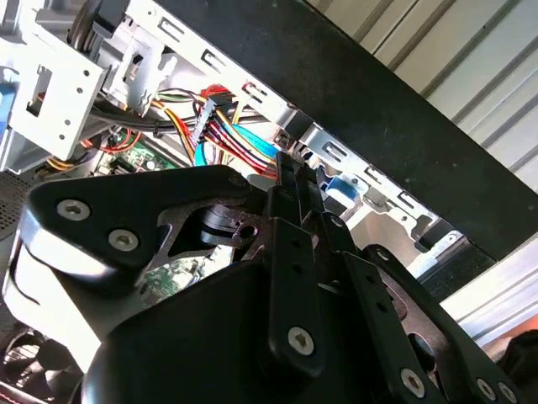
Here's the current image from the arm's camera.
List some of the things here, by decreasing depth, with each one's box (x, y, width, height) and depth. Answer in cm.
1. black cooling fan: [2, 331, 81, 73]; 34.0 cm
2. black cable: [91, 103, 84, 30]; 26.5 cm
3. metal drive bracket: [97, 19, 80, 96]; 26.2 cm
4. black cable: [67, 0, 35, 53]; 16.9 cm
5. metal drive bracket: [9, 24, 96, 136]; 16.4 cm
6. open metal computer case: [0, 0, 538, 345]; 16.3 cm

